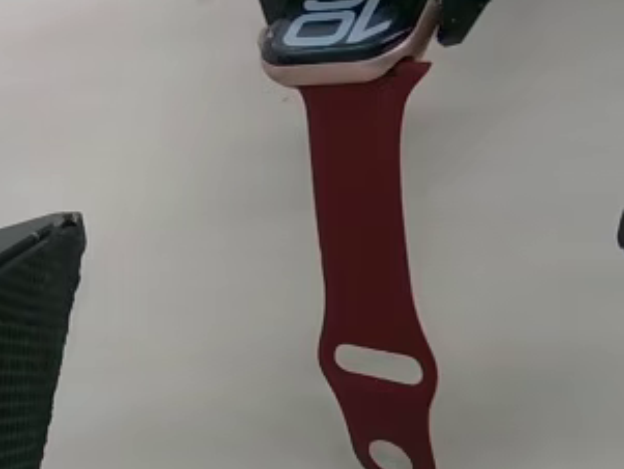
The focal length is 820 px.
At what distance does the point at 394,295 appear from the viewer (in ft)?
0.532

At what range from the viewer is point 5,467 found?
0.252 ft

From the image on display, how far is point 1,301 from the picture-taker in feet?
0.250

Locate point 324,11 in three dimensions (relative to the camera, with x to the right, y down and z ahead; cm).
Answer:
(0.2, -4.3, 15.3)

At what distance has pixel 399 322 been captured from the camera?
0.164 meters

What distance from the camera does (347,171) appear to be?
15.5cm

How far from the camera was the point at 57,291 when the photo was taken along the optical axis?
3.69 inches

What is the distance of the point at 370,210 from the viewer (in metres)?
0.157

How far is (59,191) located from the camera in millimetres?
281

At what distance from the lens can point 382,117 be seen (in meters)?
0.148
